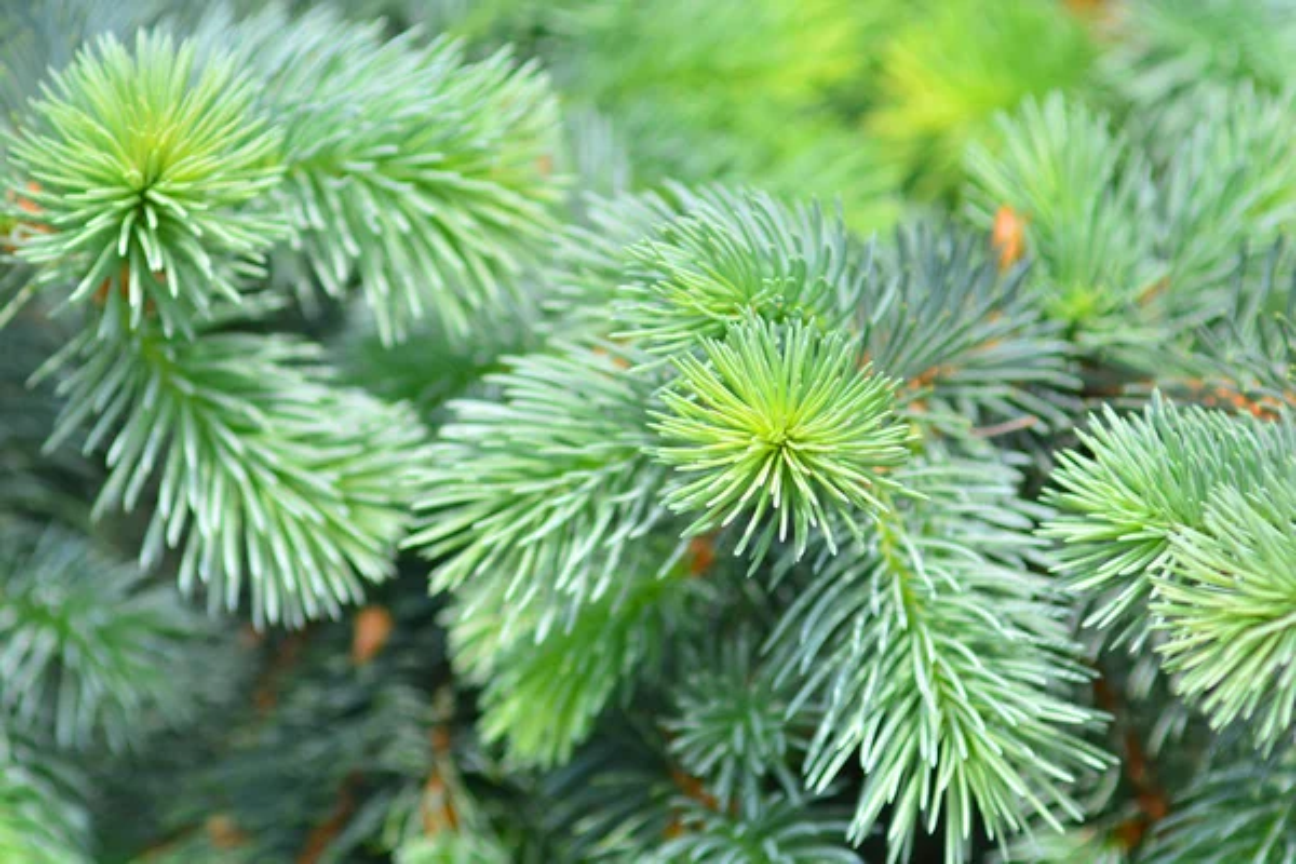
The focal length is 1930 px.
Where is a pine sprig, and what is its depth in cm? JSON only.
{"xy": [245, 461], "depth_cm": 32.2}
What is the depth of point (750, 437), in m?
0.276
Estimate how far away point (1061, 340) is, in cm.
32.4
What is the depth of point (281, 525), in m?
0.324
